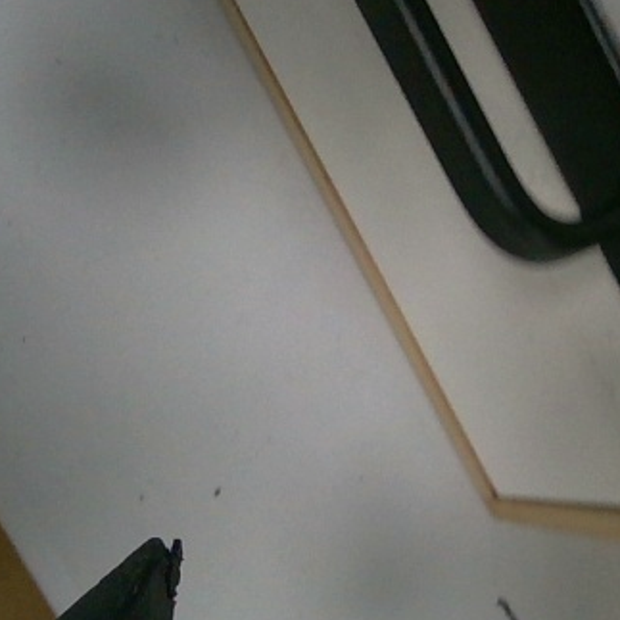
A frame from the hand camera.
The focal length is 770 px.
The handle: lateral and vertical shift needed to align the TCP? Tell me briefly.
Roughly 3.5 cm to the right and 3.2 cm up.
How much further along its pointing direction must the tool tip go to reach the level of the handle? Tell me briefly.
Around 8.4 cm forward.
